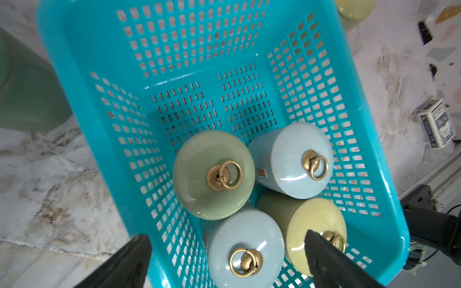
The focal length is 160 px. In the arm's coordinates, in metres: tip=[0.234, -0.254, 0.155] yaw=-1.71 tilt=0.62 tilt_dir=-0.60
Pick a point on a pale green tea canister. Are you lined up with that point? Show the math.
Pale green tea canister: at (213, 169)
Where the gripper would land if lowered vertically: (212, 215)
Offset right in the image ≈ 0.001 m
Offset up in the image ≈ 0.037 m
Image right, in the arm's axes = (cos(yaw), sin(yaw)) = (cos(-1.71), sin(-1.71)) = (-0.139, -0.990)
Image up, in the arm's axes = (-sin(yaw), cos(yaw)) = (0.990, -0.139)
Move = offset right × image right + offset up × image up = 0.001 × (-0.139, -0.990) + 0.037 × (0.990, -0.139) = (0.036, -0.006) m
Target = tip + move = (0.234, -0.254) + (0.036, -0.006) = (0.270, -0.260) m
Distance to move = √(0.036² + (-0.006)²) = 0.036 m
Lined up (within 0.02 m)? 0.036 ≥ 0.02, so no
